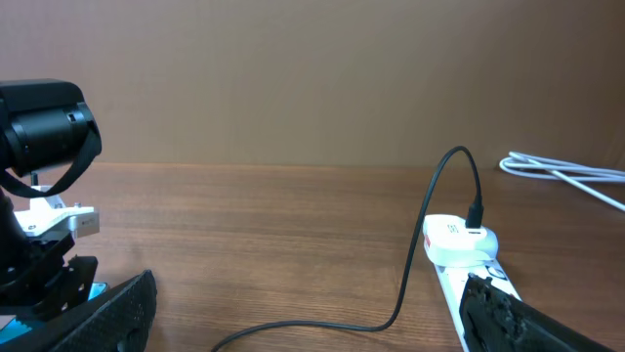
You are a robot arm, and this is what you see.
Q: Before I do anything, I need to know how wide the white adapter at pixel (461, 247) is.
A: The estimated width of the white adapter at pixel (461, 247) is 73 mm.
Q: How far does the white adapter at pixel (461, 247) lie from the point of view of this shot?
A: The white adapter at pixel (461, 247) is at a depth of 325 mm.
